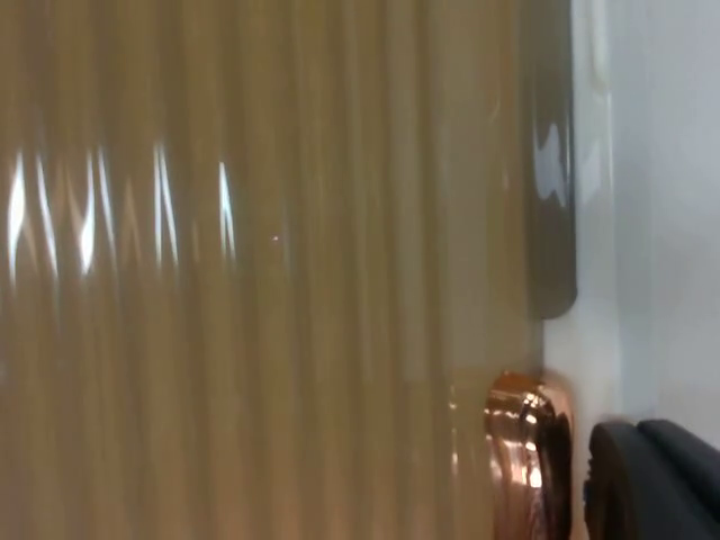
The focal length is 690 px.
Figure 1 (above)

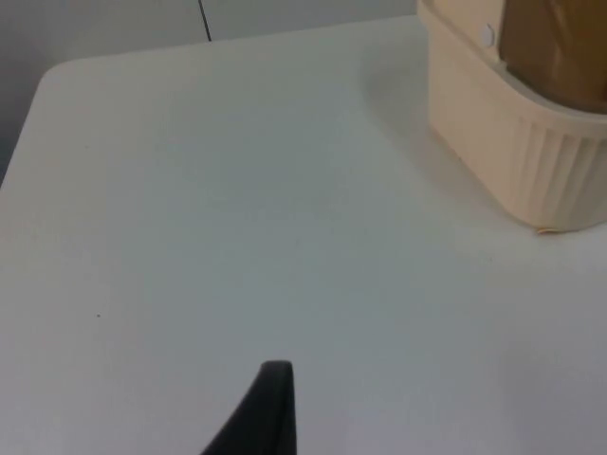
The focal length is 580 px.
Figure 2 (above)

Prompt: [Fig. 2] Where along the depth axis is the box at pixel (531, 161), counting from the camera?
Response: 43.2 centimetres from the camera.

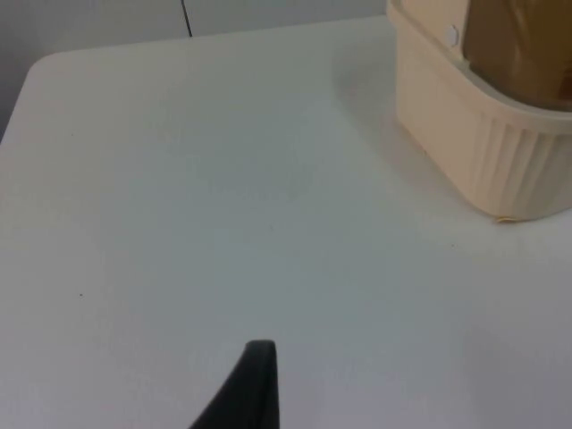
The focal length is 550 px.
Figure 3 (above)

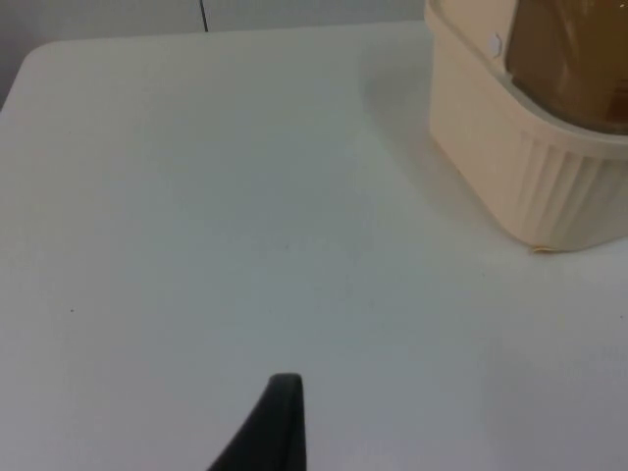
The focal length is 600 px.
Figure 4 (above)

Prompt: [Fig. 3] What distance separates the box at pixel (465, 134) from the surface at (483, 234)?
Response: Best guess: 8.8 centimetres.

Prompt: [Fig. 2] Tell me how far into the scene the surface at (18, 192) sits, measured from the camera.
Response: Its depth is about 58.0 centimetres.

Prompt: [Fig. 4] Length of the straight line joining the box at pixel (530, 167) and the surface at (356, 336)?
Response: Looks like 17.3 centimetres.

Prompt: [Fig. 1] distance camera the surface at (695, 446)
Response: It's roughly 10.6 centimetres from the lens.

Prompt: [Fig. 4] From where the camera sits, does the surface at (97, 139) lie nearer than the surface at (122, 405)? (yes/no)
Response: no

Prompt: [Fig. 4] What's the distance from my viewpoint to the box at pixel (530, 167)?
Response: It's 43.1 centimetres away.

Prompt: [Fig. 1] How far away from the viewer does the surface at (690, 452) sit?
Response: Around 10.3 centimetres.

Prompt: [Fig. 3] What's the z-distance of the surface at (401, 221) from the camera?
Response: Around 49.4 centimetres.

